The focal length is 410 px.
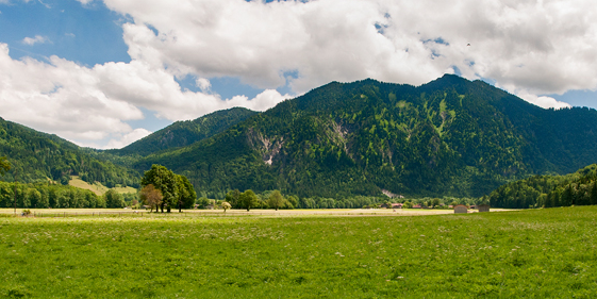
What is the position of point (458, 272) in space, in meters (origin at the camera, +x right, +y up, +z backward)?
(6.76, -5.56, -19.52)

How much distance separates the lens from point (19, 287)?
48.7ft

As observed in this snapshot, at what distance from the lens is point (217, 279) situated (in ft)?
59.8

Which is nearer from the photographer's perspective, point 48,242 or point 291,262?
point 291,262

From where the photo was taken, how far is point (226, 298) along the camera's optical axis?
582 inches

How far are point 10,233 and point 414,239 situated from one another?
1281 inches

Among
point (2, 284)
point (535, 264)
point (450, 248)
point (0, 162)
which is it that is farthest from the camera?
point (0, 162)

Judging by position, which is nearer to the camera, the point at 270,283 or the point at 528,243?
the point at 270,283

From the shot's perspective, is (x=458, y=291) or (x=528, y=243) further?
(x=528, y=243)

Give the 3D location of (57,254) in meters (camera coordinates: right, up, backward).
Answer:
(-14.33, -6.29, -21.78)

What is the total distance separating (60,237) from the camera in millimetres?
28795

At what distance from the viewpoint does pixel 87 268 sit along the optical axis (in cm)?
1902

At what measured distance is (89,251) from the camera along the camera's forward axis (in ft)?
76.7

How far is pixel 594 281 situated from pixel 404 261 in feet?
23.2

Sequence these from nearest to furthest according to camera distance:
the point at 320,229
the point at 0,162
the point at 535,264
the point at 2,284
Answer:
the point at 2,284
the point at 535,264
the point at 320,229
the point at 0,162

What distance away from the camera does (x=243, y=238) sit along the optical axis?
31.1m

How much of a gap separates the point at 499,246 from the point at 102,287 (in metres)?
22.6

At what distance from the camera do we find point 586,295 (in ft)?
49.9

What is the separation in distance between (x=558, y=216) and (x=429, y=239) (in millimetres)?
32230

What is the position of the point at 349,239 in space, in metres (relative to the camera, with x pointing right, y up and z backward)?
(3.49, -6.93, -31.77)

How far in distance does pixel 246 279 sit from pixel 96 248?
491 inches

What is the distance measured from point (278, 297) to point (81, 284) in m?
8.77

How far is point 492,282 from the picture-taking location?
57.9 feet
